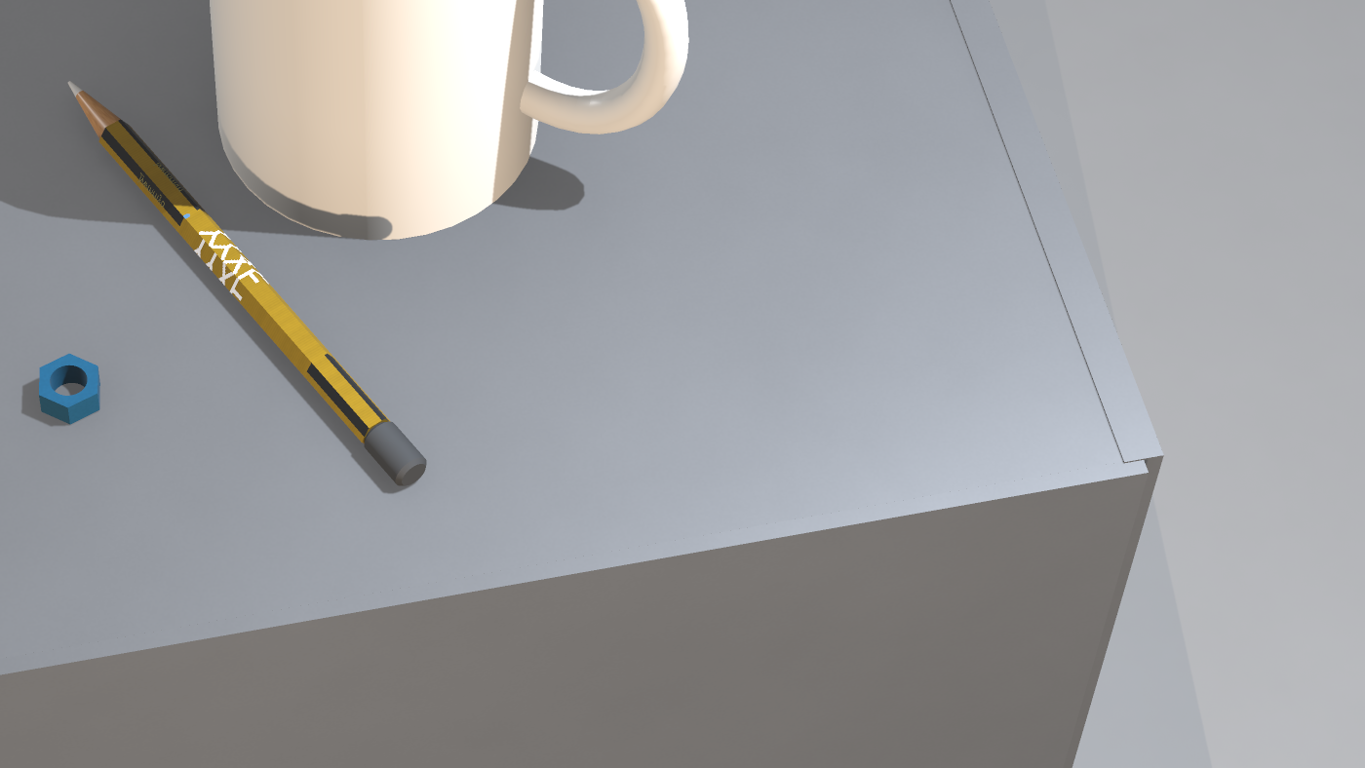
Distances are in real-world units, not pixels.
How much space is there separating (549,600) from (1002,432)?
110mm

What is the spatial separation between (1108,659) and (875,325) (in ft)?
4.046

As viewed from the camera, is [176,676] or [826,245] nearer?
[176,676]

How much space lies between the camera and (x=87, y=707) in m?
0.789

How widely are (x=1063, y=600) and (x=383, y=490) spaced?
0.545ft

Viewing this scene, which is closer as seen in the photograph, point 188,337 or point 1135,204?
point 188,337

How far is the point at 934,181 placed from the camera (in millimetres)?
863

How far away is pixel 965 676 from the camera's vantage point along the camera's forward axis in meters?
0.875

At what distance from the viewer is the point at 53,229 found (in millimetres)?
839

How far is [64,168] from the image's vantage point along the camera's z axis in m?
0.850

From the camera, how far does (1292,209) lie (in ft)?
7.346

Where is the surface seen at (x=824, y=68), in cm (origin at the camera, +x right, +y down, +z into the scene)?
(3.4, -7.6, 88.1)

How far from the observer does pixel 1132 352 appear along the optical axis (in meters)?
2.169

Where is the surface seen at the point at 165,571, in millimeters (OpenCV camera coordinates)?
(-112, 41, 788)

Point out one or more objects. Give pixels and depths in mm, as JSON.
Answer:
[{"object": "pencil", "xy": [255, 294], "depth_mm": 822}]

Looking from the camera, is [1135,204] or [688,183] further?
[1135,204]

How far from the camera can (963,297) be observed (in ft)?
2.767

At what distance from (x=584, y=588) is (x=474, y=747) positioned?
6.6 centimetres
